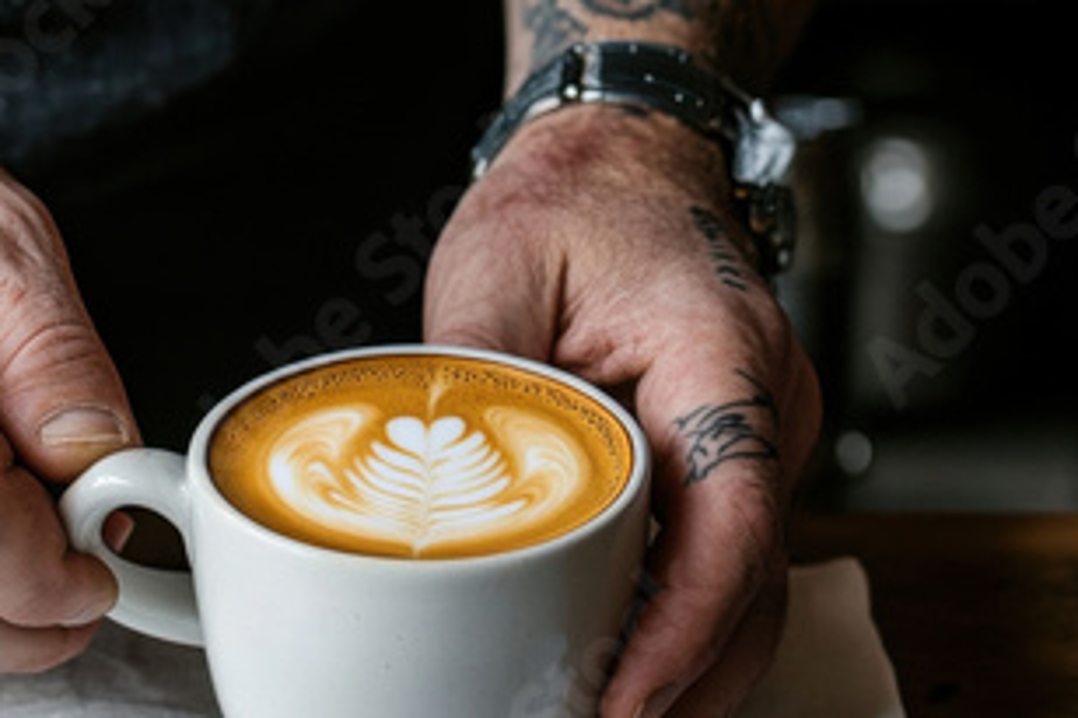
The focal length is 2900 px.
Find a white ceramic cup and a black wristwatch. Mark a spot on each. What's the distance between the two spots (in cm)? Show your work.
White ceramic cup: pixel (383, 635), depth ~ 54.9 cm
Black wristwatch: pixel (680, 103), depth ~ 71.9 cm
Gap in the image plane ~ 13.8 cm
Depth gap = 71.9 - 54.9 = 17.0 cm
Distance = sqrt(gap in the image plane**2 + depth gap**2) = sqrt(13.8**2 + 17.0**2) = 21.9 cm
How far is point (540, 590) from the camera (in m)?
0.550
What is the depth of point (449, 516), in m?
0.570
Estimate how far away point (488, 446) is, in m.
0.593
